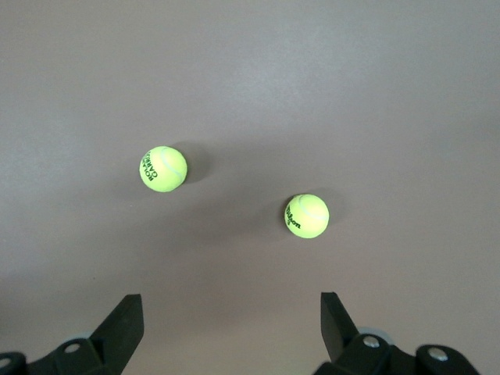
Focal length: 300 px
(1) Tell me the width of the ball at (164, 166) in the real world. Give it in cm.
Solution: approximately 6.7 centimetres
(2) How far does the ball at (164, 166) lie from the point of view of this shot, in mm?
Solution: approximately 423 millimetres
